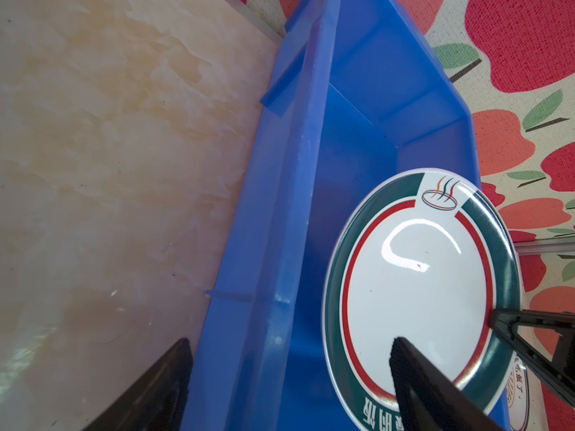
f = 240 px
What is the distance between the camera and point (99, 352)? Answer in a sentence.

The photo places point (99, 352) at a depth of 13.1 cm.

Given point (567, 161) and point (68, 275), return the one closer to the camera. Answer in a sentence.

Checking point (567, 161) against point (68, 275), the one with less depth is point (68, 275).

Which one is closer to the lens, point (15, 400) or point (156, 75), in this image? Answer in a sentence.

Out of point (15, 400) and point (156, 75), closest to the camera is point (15, 400).

